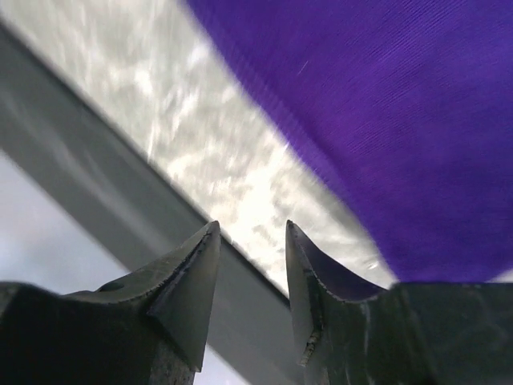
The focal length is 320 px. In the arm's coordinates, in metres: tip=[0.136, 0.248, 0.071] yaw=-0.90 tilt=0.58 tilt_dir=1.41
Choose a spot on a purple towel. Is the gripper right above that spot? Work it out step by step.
Purple towel: pixel (389, 94)
Going straight down, the gripper lands at: (294, 181)
Gap right in the picture ≈ 0.048 m
Gap up in the picture ≈ 0.057 m
Picture right, in the arm's axes = (cos(yaw), sin(yaw)) = (cos(-0.90), sin(-0.90)) = (0.622, -0.783)
Picture up, in the arm's axes = (-sin(yaw), cos(yaw)) = (0.783, 0.622)
Move = gap right × picture right + gap up × picture up = 0.048 × (0.622, -0.783) + 0.057 × (0.783, 0.622) = (0.074, -0.002) m
Goal = tip + move = (0.136, 0.248) + (0.074, -0.002) = (0.210, 0.246) m
Distance to move = √(0.074² + (-0.002)²) = 0.074 m
Lined up (within 0.02 m)? 0.074 ≥ 0.02, so no
